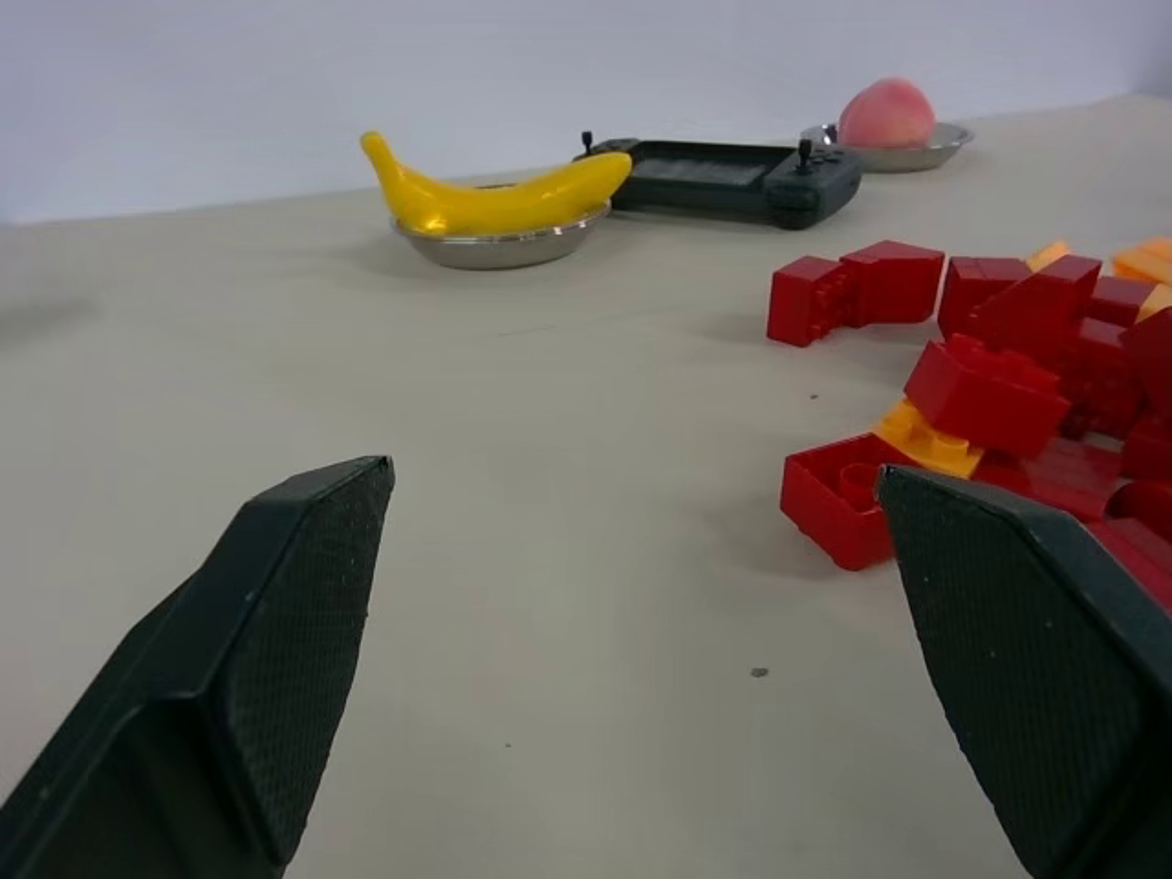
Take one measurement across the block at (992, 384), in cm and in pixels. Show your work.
True span ≈ 2.9 cm
Opposite edges: (969, 441), (1006, 351)
Span in pixels = √((1006 - 969)² + (441 - 351)²) = 97 px
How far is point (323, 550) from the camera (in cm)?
7.7
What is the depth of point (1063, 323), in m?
0.244
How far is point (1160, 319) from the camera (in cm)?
21.8
